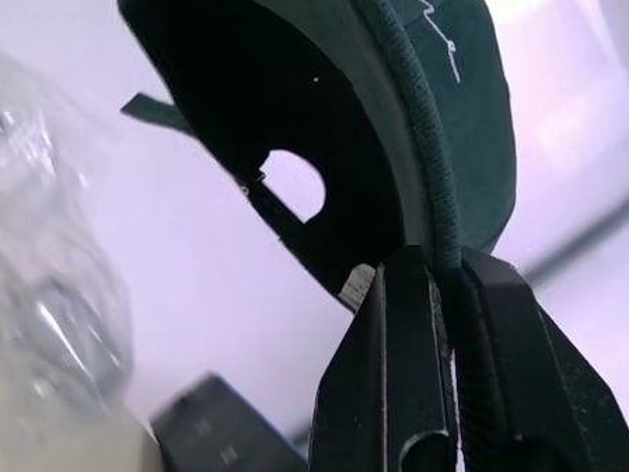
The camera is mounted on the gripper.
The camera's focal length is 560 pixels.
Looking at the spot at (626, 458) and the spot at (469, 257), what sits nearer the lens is the spot at (626, 458).
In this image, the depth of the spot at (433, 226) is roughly 85 mm.
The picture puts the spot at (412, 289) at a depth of 81 mm.
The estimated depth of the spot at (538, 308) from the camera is 73 mm.
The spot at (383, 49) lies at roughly 78 mm from the camera.
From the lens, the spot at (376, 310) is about 78 mm away.
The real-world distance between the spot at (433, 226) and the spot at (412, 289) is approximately 11 mm.
